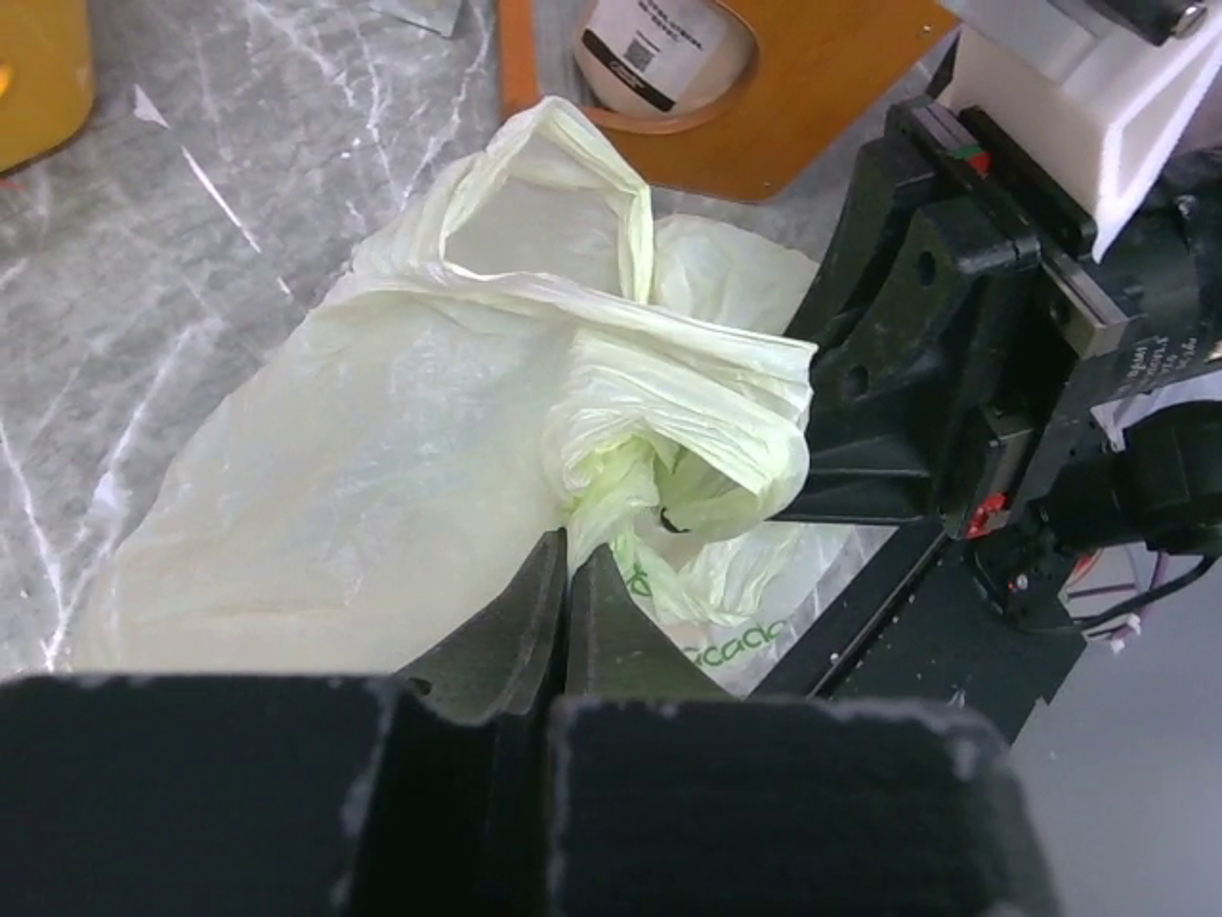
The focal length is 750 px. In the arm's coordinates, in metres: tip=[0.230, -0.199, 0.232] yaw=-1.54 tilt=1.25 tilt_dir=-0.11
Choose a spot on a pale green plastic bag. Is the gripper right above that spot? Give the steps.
Pale green plastic bag: at (531, 362)
Spot straight below the gripper: (397, 646)
Error right in the picture ~ -0.005 m, after correcting for the viewing angle (in raw pixels, the point is right of the landing spot)
Error up in the picture ~ 0.051 m
Picture right, in the arm's axes = (cos(yaw), sin(yaw)) = (cos(-1.54), sin(-1.54)) = (0.031, -1.000)
Picture up, in the arm's axes = (-sin(yaw), cos(yaw)) = (1.000, 0.031)
Move = error right * picture right + error up * picture up = -0.005 * (0.031, -1.000) + 0.051 * (1.000, 0.031) = (0.051, 0.007) m
Target = tip + move = (0.230, -0.199) + (0.051, 0.007) = (0.281, -0.192) m
Distance to move = sqrt(0.051**2 + 0.007**2) = 0.051 m
Lined up (within 0.02 m)? 0.051 >= 0.02, so no
